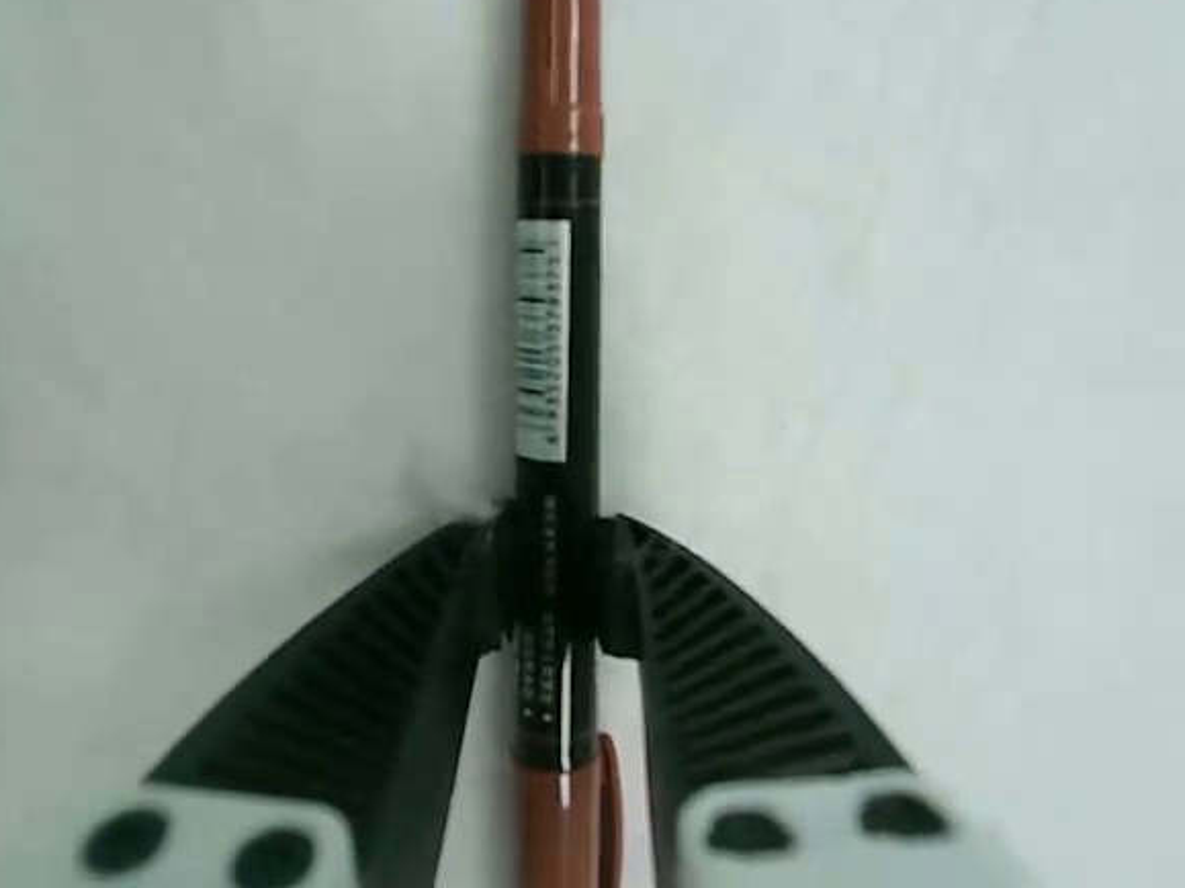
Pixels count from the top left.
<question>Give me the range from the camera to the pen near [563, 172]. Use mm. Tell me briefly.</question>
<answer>The pen near [563, 172] appears at a camera distance of 125 mm.</answer>
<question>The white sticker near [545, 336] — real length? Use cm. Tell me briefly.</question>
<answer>The estimated length of the white sticker near [545, 336] is 3.3 cm.</answer>
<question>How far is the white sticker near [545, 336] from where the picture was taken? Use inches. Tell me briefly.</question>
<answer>The depth of the white sticker near [545, 336] is 5.0 in.</answer>
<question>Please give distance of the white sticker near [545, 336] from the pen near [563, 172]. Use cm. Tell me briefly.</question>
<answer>Straight-line distance, the white sticker near [545, 336] to the pen near [563, 172]: 2.2 cm.</answer>
